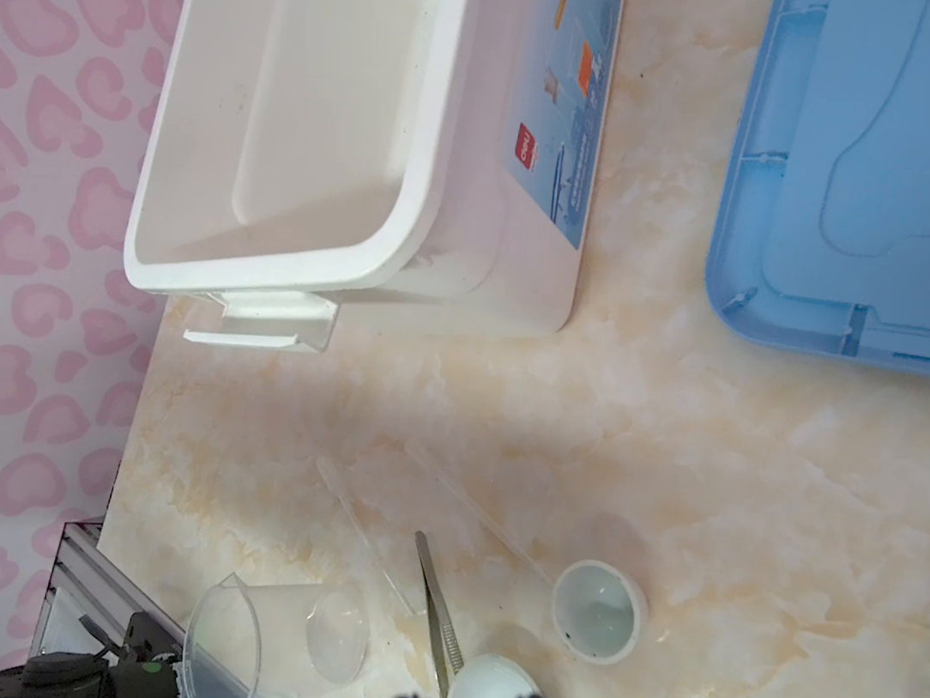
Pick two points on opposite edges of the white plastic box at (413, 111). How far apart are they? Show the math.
Real size ≈ 26.0 cm
Opposite edges: (169, 74), (597, 140)
Size in pixels = √((597 − 169)² + (140 − 74)²) = 433 px
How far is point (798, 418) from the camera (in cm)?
27.4
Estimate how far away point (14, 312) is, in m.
0.635
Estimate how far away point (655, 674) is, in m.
0.290
